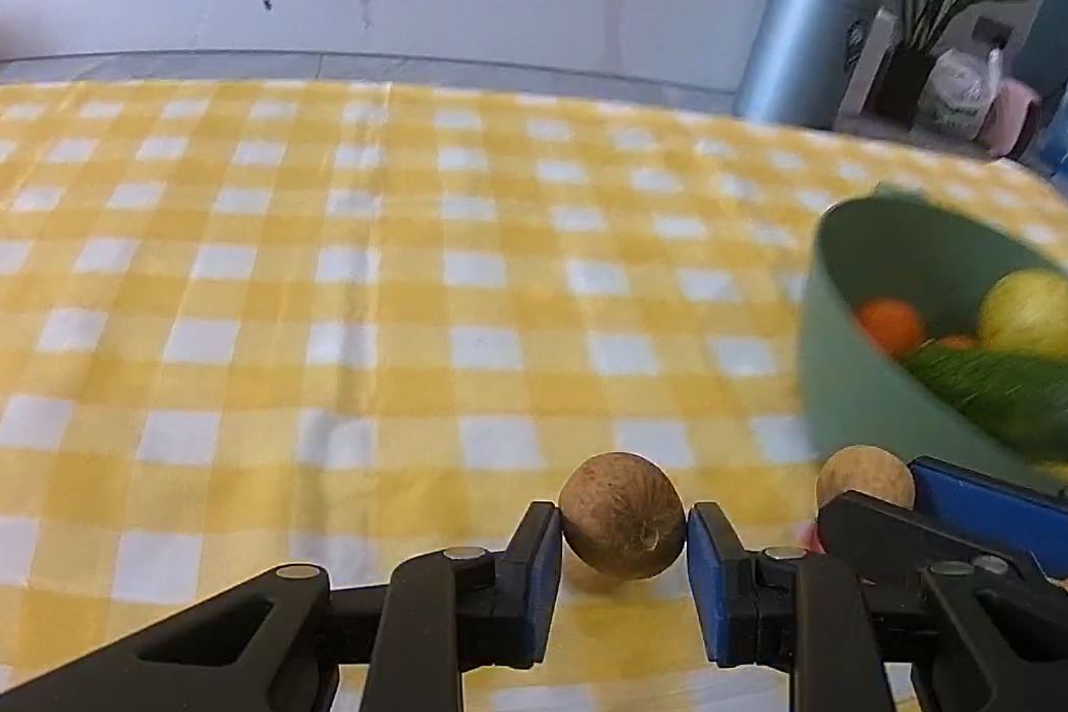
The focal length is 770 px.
Of the two, the yellow checked worktop and the cucumber, the one nearest the camera is the cucumber.
To grasp the brown round fruit, the gripper must open about 2.7 centimeters.
